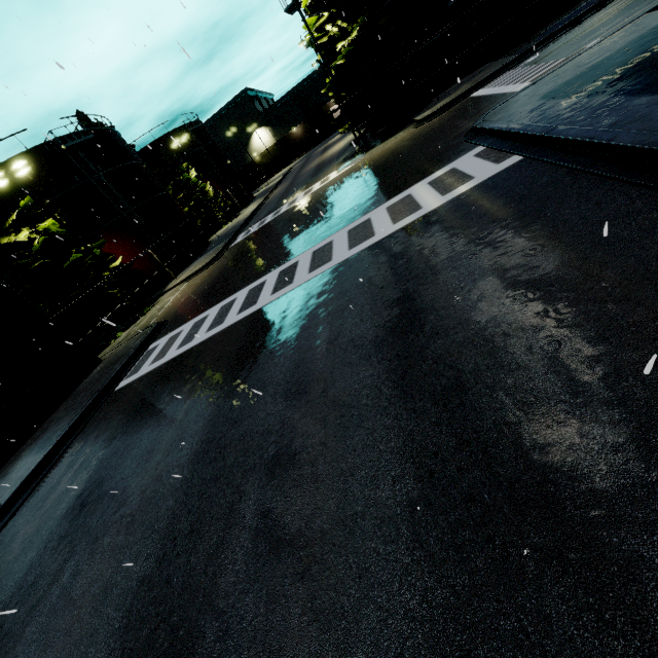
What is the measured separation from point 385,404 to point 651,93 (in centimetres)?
747

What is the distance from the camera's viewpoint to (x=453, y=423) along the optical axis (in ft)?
11.4

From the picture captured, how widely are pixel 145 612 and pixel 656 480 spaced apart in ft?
17.1

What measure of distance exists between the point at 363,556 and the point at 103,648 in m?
3.44

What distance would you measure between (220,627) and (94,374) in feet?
50.3

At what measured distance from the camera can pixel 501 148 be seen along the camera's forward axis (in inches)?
337

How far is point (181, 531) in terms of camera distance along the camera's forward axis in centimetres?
454

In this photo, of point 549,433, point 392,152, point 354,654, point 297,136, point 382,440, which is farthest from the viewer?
point 297,136

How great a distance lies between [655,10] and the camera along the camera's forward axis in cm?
970

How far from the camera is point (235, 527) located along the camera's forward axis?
4051 millimetres

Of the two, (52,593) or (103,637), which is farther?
(52,593)

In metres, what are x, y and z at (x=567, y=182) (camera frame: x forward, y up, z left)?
(5.75, 2.56, -4.16)

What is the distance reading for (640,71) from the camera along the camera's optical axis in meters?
6.88

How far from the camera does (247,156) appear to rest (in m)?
72.6

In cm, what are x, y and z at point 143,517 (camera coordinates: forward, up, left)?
(526, -302, 297)

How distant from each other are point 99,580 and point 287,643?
364 cm

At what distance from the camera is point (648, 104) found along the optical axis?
568 cm

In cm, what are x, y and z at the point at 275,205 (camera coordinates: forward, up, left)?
(2909, 1096, 477)

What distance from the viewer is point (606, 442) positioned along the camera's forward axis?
261cm

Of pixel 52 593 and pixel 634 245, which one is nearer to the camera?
pixel 634 245

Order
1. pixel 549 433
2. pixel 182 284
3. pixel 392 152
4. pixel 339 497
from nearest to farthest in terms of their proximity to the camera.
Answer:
pixel 549 433, pixel 339 497, pixel 392 152, pixel 182 284

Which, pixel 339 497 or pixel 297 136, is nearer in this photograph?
pixel 339 497

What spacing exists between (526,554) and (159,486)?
555 centimetres
